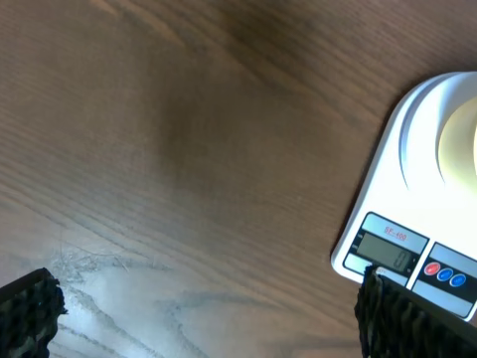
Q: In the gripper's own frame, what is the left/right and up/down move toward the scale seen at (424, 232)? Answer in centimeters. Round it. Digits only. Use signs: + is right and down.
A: [19, 10]
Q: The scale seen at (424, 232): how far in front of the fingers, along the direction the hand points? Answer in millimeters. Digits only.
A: 168
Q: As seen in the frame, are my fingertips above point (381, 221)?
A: no
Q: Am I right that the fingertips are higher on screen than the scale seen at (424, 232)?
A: no
